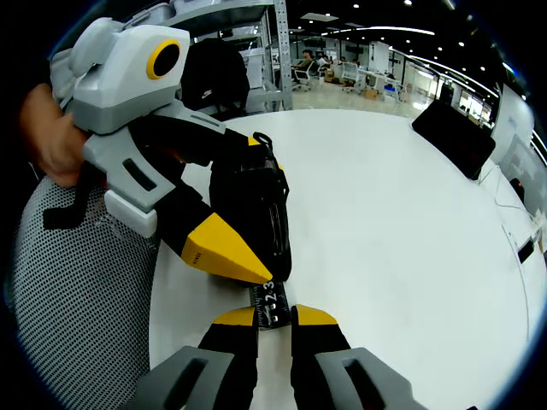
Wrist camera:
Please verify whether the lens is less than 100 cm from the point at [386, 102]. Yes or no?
No

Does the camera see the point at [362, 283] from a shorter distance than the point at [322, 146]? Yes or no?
Yes

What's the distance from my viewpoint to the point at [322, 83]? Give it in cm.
282.2

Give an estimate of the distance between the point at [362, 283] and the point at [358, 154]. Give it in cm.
20.1

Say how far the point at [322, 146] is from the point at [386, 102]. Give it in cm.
369.5

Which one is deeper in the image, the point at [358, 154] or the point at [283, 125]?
point at [283, 125]

